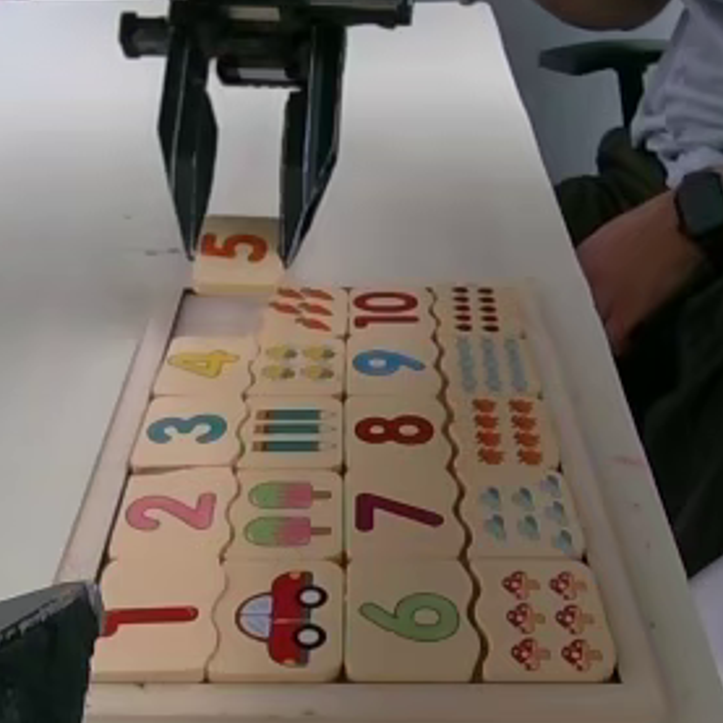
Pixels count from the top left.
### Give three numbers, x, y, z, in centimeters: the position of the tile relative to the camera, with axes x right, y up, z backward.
(-1.5, -2.5, -22.3)

